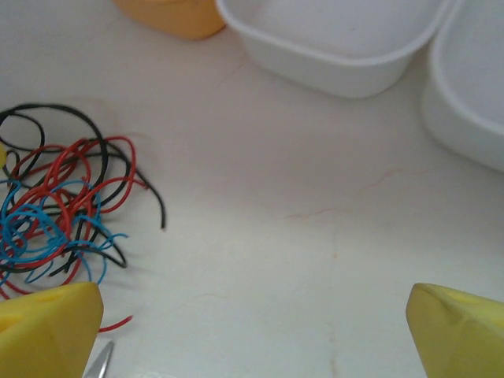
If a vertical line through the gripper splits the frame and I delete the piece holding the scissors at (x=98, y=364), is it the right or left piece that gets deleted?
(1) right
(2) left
(2) left
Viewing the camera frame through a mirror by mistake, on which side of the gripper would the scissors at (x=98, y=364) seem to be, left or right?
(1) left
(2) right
(2) right
